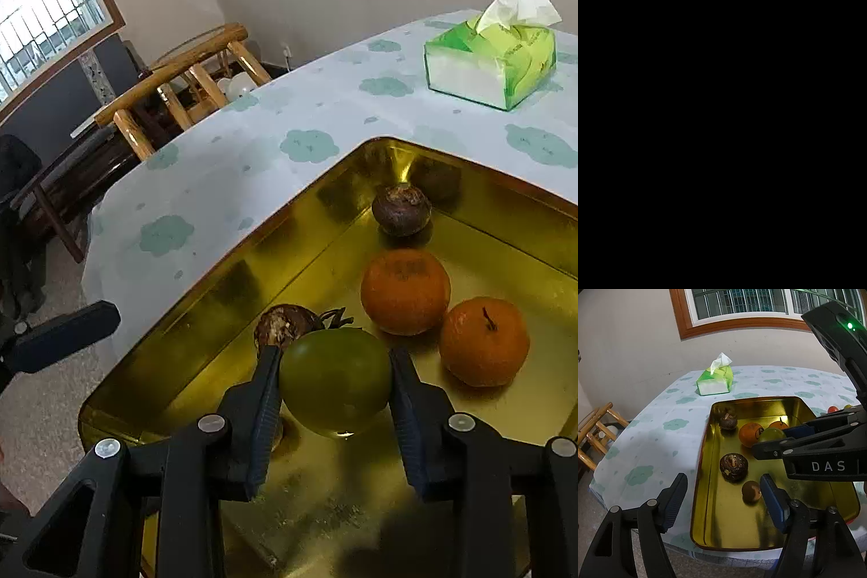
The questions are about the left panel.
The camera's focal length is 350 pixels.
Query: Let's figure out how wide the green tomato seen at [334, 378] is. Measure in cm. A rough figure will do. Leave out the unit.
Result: 4
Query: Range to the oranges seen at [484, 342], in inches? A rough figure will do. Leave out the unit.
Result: 5
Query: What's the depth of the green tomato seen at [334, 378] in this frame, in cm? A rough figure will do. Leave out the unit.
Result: 10
